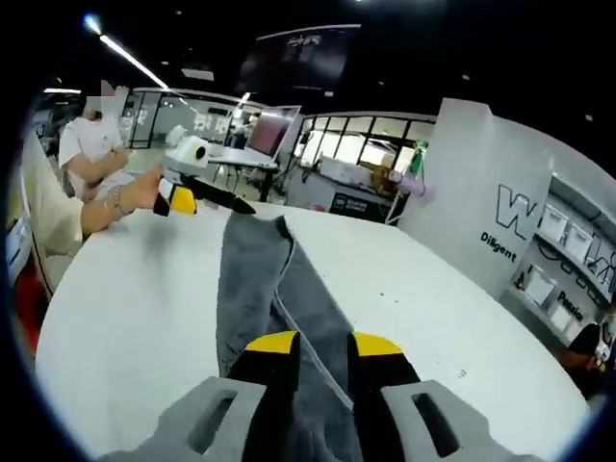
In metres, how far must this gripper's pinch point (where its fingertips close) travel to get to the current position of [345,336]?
0.145

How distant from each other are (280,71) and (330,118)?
18.449 feet

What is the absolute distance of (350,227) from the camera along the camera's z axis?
748 millimetres

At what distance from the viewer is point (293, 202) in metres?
2.981

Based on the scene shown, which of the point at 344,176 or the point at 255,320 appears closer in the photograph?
the point at 255,320

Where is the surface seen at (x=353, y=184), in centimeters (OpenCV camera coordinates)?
(42.4, -69.5, 240.3)

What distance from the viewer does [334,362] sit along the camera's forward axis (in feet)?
0.669

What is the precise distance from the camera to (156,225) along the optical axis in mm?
327

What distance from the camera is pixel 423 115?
2.900 meters

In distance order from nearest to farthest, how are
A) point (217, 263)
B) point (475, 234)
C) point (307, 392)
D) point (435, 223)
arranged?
point (307, 392), point (217, 263), point (475, 234), point (435, 223)

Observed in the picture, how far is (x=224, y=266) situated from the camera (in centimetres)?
29.6

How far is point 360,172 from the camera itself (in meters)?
2.465

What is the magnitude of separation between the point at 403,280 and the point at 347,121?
5433mm

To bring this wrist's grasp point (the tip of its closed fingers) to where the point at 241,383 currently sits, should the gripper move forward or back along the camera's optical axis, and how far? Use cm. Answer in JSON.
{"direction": "back", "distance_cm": 6.6}

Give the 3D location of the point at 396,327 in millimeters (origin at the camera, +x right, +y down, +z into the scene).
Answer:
(129, 145, 303)

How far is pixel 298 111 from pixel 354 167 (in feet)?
6.108

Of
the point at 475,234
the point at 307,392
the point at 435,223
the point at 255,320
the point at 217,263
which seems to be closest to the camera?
the point at 307,392

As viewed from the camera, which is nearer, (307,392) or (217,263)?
(307,392)

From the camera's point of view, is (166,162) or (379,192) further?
(379,192)

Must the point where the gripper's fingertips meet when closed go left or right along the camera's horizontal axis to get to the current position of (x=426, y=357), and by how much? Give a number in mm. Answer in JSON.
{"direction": "right", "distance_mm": 157}

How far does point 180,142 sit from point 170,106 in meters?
6.747

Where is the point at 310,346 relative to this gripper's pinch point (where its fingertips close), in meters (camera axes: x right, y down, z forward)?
(-0.021, 0.067, 0.086)

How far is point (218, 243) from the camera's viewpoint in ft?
1.184

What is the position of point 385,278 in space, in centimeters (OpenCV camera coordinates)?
(15.7, 8.8, 45.9)

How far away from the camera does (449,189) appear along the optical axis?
84.22 inches

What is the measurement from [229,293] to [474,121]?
3.052 meters

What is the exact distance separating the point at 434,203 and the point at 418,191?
401 mm
